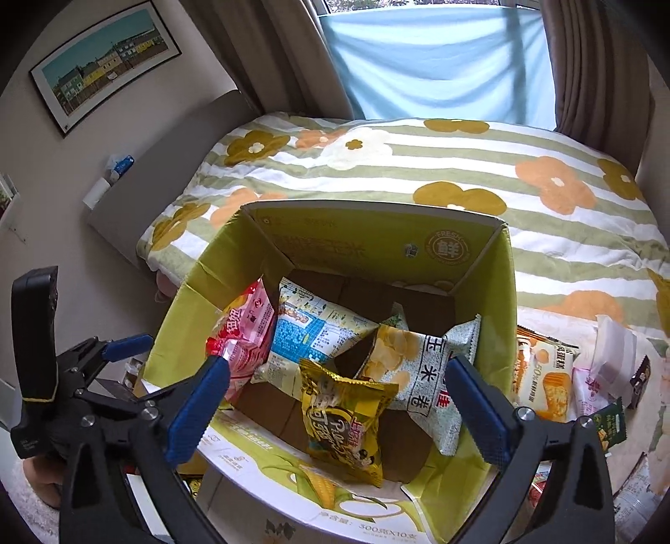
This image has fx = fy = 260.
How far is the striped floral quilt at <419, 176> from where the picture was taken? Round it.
68 centimetres
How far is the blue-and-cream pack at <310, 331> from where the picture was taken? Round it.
23 centimetres
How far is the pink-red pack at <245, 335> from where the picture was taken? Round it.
24 centimetres
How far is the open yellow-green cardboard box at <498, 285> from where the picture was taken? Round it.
16 centimetres
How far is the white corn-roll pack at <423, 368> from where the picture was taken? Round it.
18 centimetres
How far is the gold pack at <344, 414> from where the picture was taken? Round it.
17 centimetres
